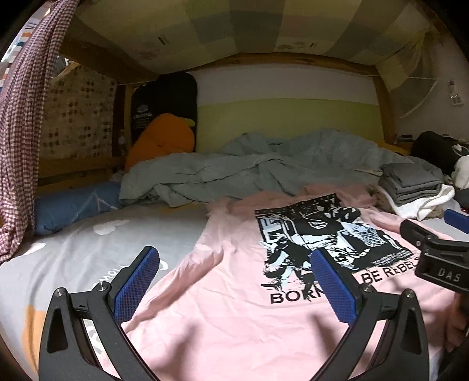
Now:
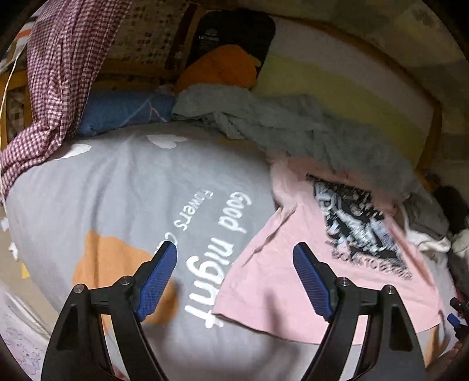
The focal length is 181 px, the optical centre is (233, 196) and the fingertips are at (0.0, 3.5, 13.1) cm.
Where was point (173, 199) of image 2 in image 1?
[89, 278]
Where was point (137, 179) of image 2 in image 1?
[68, 265]
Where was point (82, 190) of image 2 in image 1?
[29, 278]
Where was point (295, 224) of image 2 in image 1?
[216, 276]
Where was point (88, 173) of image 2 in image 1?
[36, 265]
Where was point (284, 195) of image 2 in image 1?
[204, 247]
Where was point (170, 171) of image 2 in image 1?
[98, 253]
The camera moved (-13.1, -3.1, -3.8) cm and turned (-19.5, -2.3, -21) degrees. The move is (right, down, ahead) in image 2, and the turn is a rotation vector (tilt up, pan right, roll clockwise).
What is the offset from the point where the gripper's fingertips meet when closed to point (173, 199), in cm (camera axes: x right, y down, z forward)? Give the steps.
Match in image 1: (89, 278)
Lens distortion: too large to triangulate
Depth: about 23.7 cm
Right of the camera: about -8.1 cm
Down from the camera: about 0.5 cm
From the fingertips = (right, down, depth) - fingertips = (-8.1, 0.5, 23.7) - (0.0, 3.5, 13.1) = (-8.1, -3.0, 10.6) cm
If I closed now, would that point be between the fingertips? no
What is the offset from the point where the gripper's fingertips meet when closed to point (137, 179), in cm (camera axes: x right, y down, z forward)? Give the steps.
Match in image 1: (68, 265)
Lens distortion: too large to triangulate
Depth: about 25.0 cm
Right of the camera: about -14.7 cm
Down from the camera: about -2.6 cm
From the fingertips = (right, down, depth) - fingertips = (-14.7, -2.6, 25.0) - (0.0, 3.5, 13.1) = (-14.7, -6.1, 11.9) cm
If I closed now, would that point be between the fingertips? no
